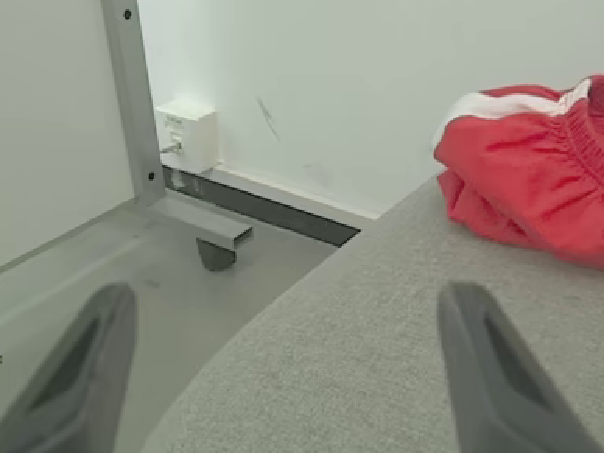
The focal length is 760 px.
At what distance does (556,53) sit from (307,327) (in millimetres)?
533

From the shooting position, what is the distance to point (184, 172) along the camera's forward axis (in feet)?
3.665

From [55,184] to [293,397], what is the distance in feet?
2.217

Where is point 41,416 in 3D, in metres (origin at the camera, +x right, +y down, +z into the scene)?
(-0.029, 0.021, 0.081)

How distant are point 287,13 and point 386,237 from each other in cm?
59.2

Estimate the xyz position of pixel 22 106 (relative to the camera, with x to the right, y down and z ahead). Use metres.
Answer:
(-0.317, -0.136, 0.857)

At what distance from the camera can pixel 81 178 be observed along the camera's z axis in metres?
0.946

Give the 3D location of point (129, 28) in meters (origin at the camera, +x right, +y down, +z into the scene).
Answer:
(-0.207, -0.238, 0.923)

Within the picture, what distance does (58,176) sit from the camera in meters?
0.920

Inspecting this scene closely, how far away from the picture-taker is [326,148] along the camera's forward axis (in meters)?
0.994

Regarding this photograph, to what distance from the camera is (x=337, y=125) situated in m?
0.970

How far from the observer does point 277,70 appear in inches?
39.32

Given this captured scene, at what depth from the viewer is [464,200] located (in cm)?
40.8

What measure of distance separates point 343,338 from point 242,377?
0.051 m

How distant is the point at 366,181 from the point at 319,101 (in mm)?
117

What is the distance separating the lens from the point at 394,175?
94.2 centimetres

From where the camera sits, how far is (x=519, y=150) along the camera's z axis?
395mm
